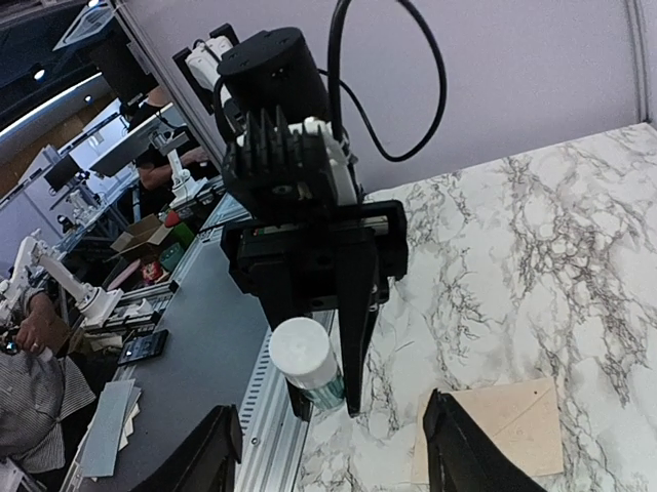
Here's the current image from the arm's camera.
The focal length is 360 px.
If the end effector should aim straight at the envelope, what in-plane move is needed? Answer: right 210 millimetres / down 212 millimetres
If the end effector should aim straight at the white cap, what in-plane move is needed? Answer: left 7 millimetres / up 8 millimetres
